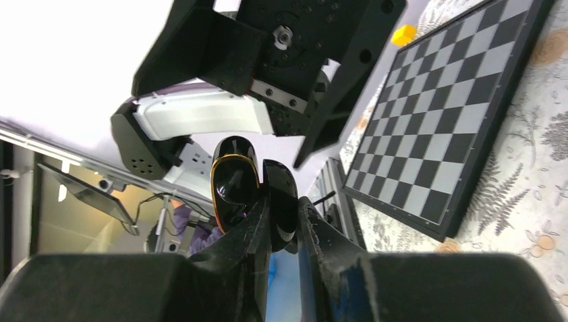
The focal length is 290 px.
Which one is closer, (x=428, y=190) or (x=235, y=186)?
(x=235, y=186)

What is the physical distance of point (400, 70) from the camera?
55.1 centimetres

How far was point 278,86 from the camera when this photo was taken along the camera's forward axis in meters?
0.228

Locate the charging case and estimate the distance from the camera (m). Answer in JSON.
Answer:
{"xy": [235, 177], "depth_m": 0.131}

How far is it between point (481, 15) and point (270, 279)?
83.5cm

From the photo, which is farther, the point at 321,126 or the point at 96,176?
the point at 96,176

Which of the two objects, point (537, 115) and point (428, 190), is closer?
point (537, 115)

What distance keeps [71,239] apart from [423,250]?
3592 millimetres

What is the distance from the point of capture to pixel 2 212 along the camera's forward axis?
259.0 cm

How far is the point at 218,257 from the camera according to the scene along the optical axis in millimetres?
71

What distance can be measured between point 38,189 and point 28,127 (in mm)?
2537

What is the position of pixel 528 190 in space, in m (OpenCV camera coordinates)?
(0.217, 0.026, 0.254)

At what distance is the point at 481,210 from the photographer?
11.47 inches

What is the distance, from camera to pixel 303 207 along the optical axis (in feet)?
0.389

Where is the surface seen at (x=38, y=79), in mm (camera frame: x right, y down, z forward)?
(-631, -209, 748)

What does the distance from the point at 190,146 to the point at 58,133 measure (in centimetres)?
60.9

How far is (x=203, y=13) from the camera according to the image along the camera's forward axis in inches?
7.30

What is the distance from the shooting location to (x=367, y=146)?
22.26 inches
